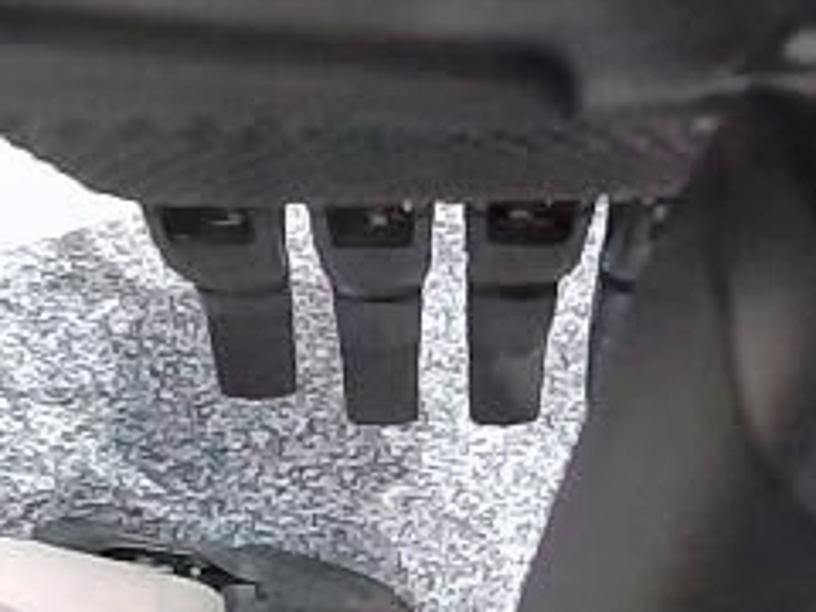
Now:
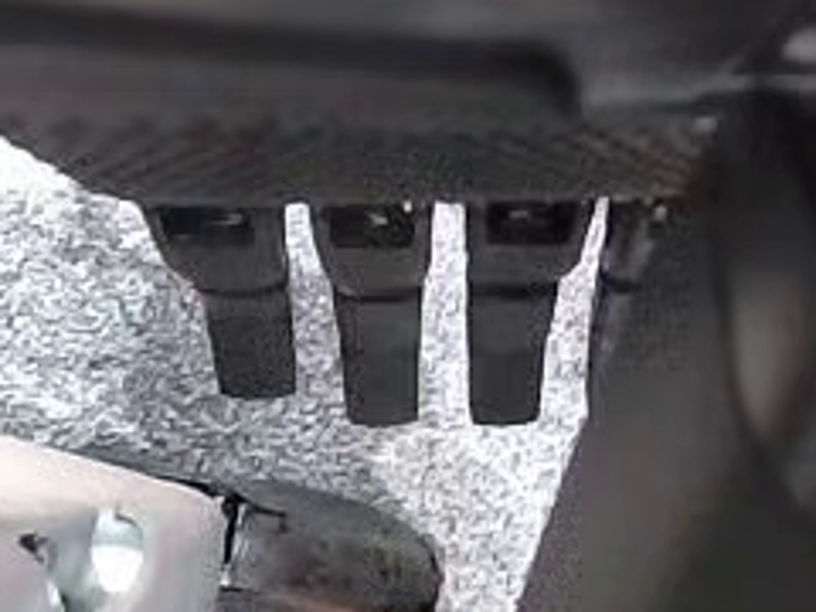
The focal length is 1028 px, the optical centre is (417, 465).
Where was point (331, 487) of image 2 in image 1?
[307, 550]
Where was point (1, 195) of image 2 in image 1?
out of view
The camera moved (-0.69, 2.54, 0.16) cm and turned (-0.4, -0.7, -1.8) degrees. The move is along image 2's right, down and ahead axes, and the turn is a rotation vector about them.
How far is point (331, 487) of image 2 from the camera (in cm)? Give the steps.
Match in image 1: (307, 550)
Lens distortion: small
With the camera's turn undone = (307, 550) rotated by (0.4, 0.7, 1.8) degrees = (317, 539)
Parallax in y = 539 − 487 = 52 px
Pixels from centre = 539 − 465 = 74 px
Depth = (focal length × move down − pixels from centre × move ahead) / parallax = (1028 × 2.54 − 74 × 0.16) / 52 = (2611.12 − 11.84) / 52 = 2599.28 / 52 = 50.0 cm
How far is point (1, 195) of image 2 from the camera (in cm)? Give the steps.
Match in image 1: out of view, so can't triangulate
Depth by eye ≈ 48.2 cm
